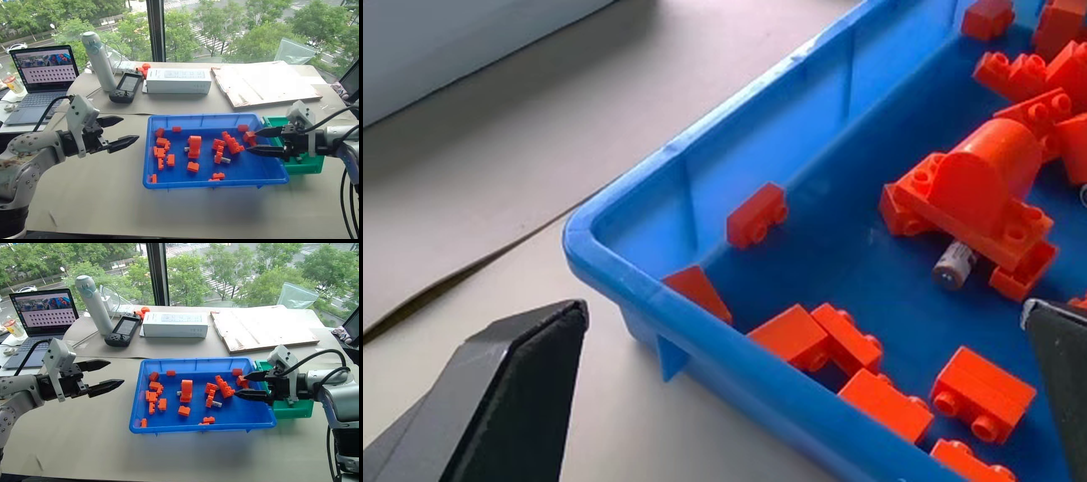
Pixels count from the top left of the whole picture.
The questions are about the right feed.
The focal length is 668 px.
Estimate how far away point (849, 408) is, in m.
0.171
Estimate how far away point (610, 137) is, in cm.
33.7
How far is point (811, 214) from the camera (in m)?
0.296
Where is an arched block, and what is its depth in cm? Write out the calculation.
Position in the image: (982, 184)
Edge pixels: (952, 214), (1025, 126)
Size in pixels = √((1025 - 952)² + (214 - 126)²) = 114 px
Physical size ≈ 4.3 cm
Depth = focal length · physical size / size in pixels = 668 · 4.3 / 114 = 25.2 cm
